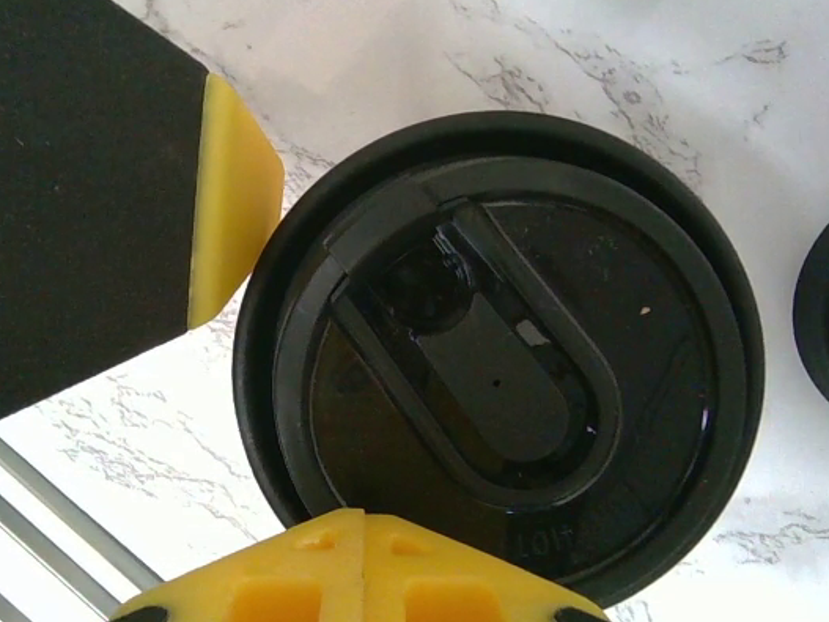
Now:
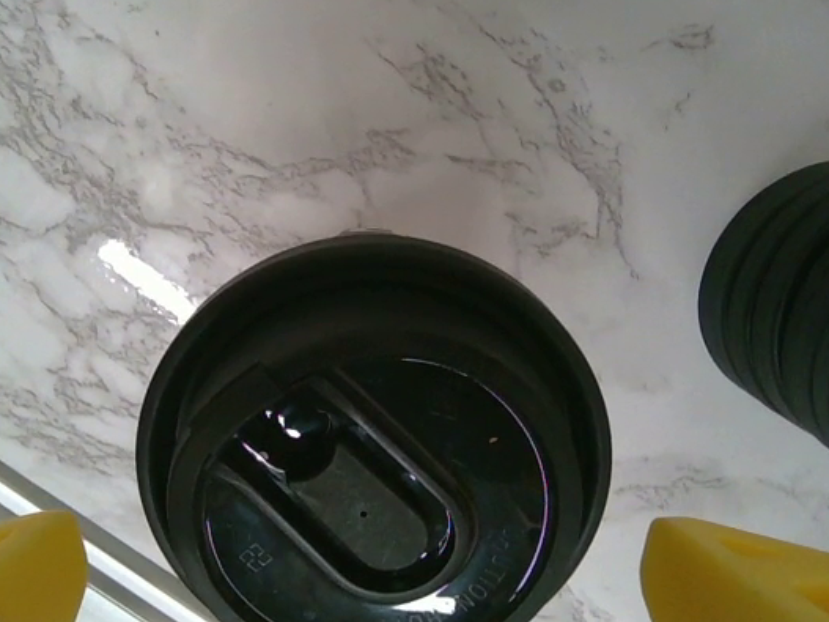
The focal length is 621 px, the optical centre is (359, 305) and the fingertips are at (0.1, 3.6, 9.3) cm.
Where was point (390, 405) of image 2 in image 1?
[533, 259]
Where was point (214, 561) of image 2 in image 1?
[315, 441]
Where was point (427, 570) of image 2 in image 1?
[563, 465]
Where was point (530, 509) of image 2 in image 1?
[686, 401]
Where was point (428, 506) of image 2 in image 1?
[570, 383]
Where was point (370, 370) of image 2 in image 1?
[517, 218]
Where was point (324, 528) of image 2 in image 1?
[449, 397]
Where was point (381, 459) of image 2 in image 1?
[520, 319]
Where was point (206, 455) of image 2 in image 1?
[340, 276]
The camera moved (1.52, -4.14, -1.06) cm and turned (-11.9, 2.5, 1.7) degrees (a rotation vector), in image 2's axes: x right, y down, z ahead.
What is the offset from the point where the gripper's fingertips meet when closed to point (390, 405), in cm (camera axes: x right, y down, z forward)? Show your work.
Match in image 1: (533, 259)
Lens distortion: small
Without the rotation = (533, 259) rotated by (11.9, -2.5, -1.7) degrees = (507, 122)
Disparity in y = 122 - 405 = -283 px
Pixels from centre = 122 - 305 = -183 px
Depth = (focal length * move down - pixels from centre * move ahead) / disparity = (621 * (-4.14) - (-183) * (-1.06)) / (-283) = (-2570.94 - 193.98) / (-283) = -2764.92 / (-283) = 9.8 cm
Right of the camera = (x - centre x) * depth / focal length = (390 - 359) * 9.8 / 621 = 0.5 cm
Down from the camera = (y - centre y) * depth / focal length = (405 - 305) * 9.8 / 621 = 1.6 cm
From the fingertips = (right, down, depth) - fingertips = (0.5, 1.6, 9.8) - (0.1, 3.6, 9.3) = (0.4, -2.0, 0.5) cm
Would closing now pinch that exact spot? maybe
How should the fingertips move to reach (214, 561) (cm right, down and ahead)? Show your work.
Match in image 1: (315, 441)
Lens distortion: small
Without the rotation = (315, 441) rotated by (11.9, -2.5, -1.7) degrees = (291, 312)
Disparity in y = 312 - 561 = -249 px
Pixels from centre = 312 - 305 = 7 px
Depth = (focal length * move down - pixels from centre * move ahead) / disparity = (621 * (-4.14) - 7 * (-1.06)) / (-249) = (-2570.94 - (-7.42)) / (-249) = -2563.52 / (-249) = 10.3 cm
Right of the camera = (x - centre x) * depth / focal length = (214 - 359) * 10.3 / 621 = -2.4 cm
Down from the camera = (y - centre y) * depth / focal length = (561 - 305) * 10.3 / 621 = 4.2 cm
From the fingertips = (right, down, depth) - fingertips = (-2.4, 4.2, 10.3) - (0.1, 3.6, 9.3) = (-2.5, 0.6, 1.0) cm
Would closing now pinch that exact spot? maybe
